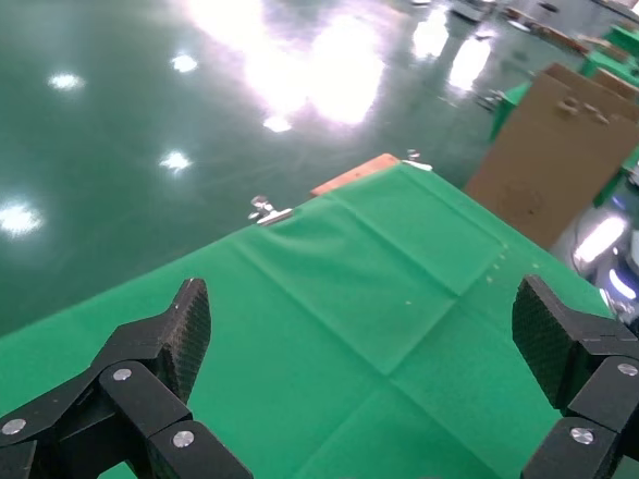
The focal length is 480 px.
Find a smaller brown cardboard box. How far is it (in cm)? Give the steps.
Pixel: (572, 133)
Edge pixels: (510, 119), (604, 186)
Apparent span = √((604 − 510)² + (186 − 119)²) = 115 px
Physical span ≈ 45.6 cm
Distance = focal length × physical span ÷ apparent span = 480 × 45.6 ÷ 115 = 190.3 cm
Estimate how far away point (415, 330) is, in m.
0.807
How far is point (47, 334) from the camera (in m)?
0.571
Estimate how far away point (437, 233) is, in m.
1.036
